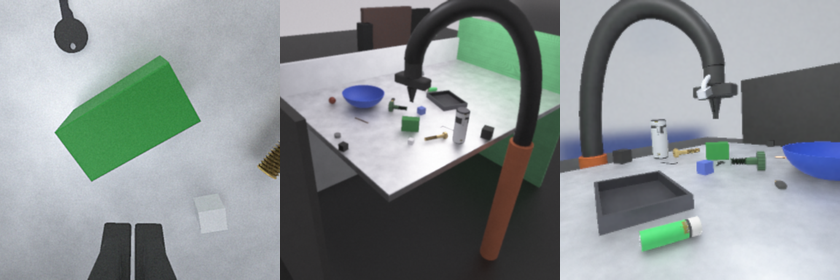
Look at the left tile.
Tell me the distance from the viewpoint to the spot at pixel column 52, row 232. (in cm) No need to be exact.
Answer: 23 cm.
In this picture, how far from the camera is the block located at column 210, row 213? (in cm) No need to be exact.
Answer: 21 cm.
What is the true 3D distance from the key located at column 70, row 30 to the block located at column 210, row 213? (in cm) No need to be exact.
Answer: 16 cm.
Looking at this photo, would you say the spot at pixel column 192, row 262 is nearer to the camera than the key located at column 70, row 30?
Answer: No.
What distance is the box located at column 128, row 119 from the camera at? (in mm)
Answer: 145 mm.
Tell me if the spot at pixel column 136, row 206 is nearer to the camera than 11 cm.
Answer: No.
